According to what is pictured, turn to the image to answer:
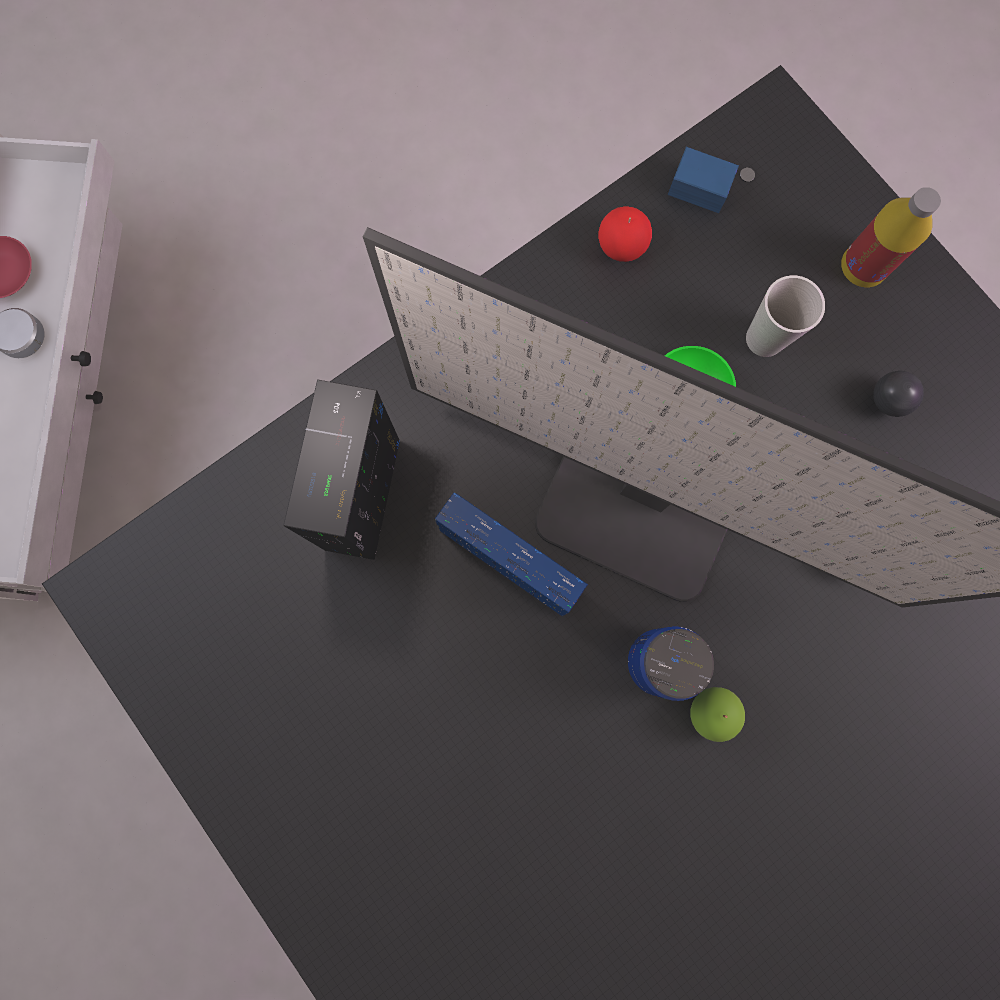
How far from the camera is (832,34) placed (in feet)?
6.860

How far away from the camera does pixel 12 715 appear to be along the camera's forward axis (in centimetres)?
180.5

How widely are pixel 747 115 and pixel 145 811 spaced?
1681 millimetres

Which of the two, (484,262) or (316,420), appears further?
(484,262)

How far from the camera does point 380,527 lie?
105.9 cm

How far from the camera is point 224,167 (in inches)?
79.64

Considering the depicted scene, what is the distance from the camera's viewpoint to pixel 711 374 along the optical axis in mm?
1095

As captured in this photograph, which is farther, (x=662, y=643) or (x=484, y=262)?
(x=484, y=262)

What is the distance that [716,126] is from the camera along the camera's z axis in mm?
1164

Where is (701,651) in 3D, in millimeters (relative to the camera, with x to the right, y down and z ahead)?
(216, 163, 930)

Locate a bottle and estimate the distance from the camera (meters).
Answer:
(890, 238), 1.011 meters

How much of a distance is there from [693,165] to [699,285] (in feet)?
0.495

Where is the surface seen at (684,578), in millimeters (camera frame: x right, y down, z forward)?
(223, 95, 1048)

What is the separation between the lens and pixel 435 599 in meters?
1.052

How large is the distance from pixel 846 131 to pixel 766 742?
1.624m

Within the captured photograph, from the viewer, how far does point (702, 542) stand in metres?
1.056

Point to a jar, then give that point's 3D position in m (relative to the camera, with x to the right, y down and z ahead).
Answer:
[671, 663], at (0.184, 0.175, 0.928)

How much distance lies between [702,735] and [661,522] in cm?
25.4
